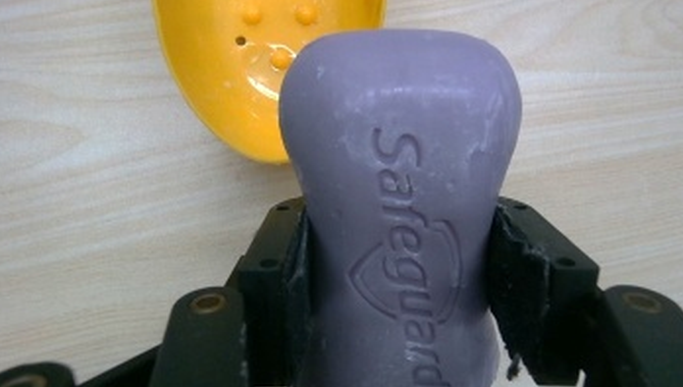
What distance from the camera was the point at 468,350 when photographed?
0.084m

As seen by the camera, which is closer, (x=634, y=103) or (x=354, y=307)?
(x=354, y=307)

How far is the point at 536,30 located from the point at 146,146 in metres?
0.190

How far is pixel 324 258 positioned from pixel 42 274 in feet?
0.509

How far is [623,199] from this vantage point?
0.202 metres

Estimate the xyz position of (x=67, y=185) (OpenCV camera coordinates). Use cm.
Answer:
(-11.5, -0.3, 18.4)

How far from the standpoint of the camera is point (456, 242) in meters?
0.080

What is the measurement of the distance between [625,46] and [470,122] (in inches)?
7.54

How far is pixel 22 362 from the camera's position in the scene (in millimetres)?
178

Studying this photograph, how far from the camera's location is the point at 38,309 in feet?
0.589

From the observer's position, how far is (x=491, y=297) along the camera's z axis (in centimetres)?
8.9

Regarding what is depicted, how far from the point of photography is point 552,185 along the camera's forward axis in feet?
0.656

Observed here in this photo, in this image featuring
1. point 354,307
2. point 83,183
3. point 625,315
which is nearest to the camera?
point 625,315

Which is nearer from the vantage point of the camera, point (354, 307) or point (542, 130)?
point (354, 307)

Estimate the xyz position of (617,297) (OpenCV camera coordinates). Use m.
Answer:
(0.044, 0.017, 0.066)

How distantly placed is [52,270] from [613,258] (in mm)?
253

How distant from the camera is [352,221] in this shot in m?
0.078

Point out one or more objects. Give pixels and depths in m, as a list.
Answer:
- yellow soap dish (242, 59): 0.170 m
- purple Safeguard soap bar (399, 228): 0.078 m
